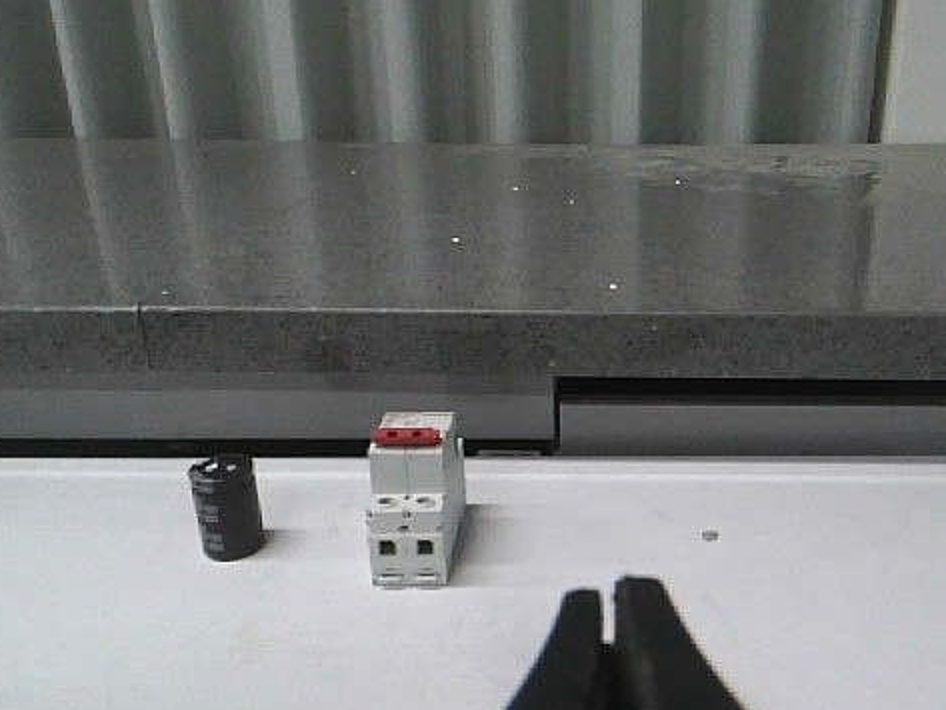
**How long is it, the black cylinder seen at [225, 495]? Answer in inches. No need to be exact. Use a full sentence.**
The longest side of the black cylinder seen at [225, 495] is approximately 2 in.

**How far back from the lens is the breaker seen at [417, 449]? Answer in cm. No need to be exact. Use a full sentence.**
Seen from the camera, the breaker seen at [417, 449] lies at a depth of 46 cm.

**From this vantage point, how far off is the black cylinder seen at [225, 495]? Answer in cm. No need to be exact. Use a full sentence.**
The depth of the black cylinder seen at [225, 495] is 48 cm.

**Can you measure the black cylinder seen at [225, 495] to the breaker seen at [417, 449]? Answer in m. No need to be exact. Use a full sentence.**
Taking depth into account, the black cylinder seen at [225, 495] and the breaker seen at [417, 449] are 0.10 m apart.

